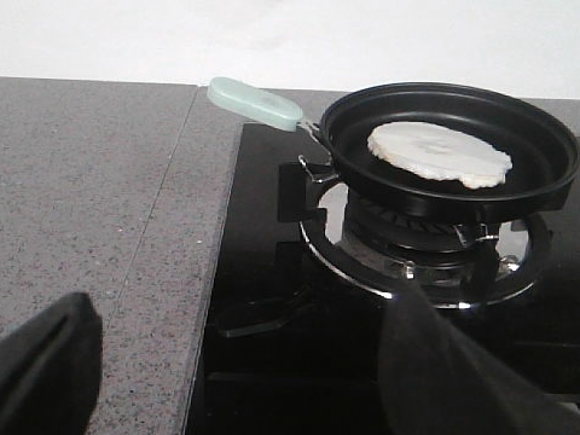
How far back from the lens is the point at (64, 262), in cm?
It's 41.0 cm away.

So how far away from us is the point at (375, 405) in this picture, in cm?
32.4 cm, roughly.

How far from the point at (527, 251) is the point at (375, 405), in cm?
It comes to 17.7 cm.

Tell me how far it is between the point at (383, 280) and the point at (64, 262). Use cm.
approx 22.0 cm

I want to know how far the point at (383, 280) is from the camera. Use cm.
It's 39.0 cm away.

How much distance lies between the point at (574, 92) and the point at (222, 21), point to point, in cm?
Around 39.9 cm.

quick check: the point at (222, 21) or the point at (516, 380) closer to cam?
Closer: the point at (516, 380)

